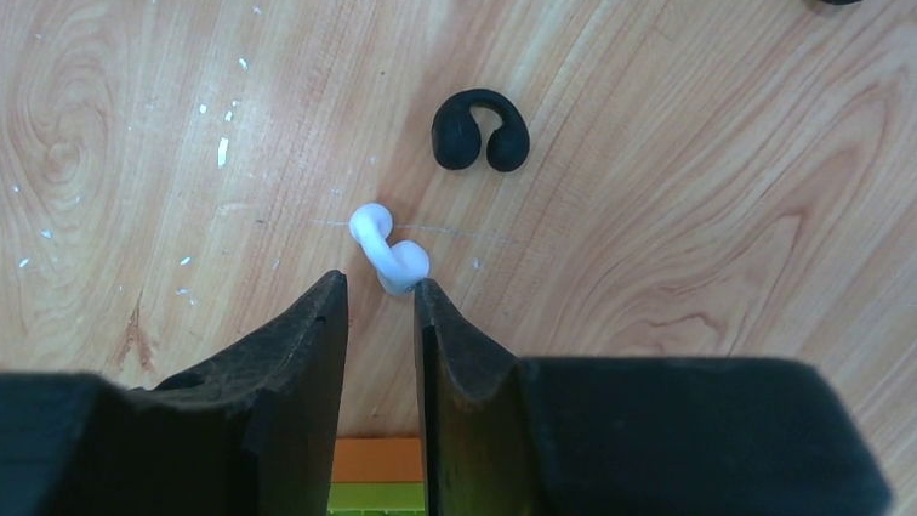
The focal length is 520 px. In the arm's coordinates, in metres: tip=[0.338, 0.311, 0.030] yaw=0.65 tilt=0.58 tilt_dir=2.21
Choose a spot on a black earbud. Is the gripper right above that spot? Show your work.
Black earbud: pixel (482, 130)
Spot straight below the gripper: (380, 276)
Offset right in the image ≈ 0.029 m
Offset up in the image ≈ 0.043 m
Image right, in the arm's axes = (cos(yaw), sin(yaw)) = (cos(0.65), sin(0.65)) = (0.796, 0.605)
Image up, in the arm's axes = (-sin(yaw), cos(yaw)) = (-0.605, 0.796)
Move = offset right · image right + offset up · image up = 0.029 · (0.796, 0.605) + 0.043 · (-0.605, 0.796) = (-0.003, 0.052) m
New position = tip + move = (0.338, 0.311) + (-0.003, 0.052) = (0.335, 0.363) m
Distance to move = √((-0.003)² + 0.052²) = 0.052 m
Lined up (within 0.02 m)? 0.052 ≥ 0.02, so no
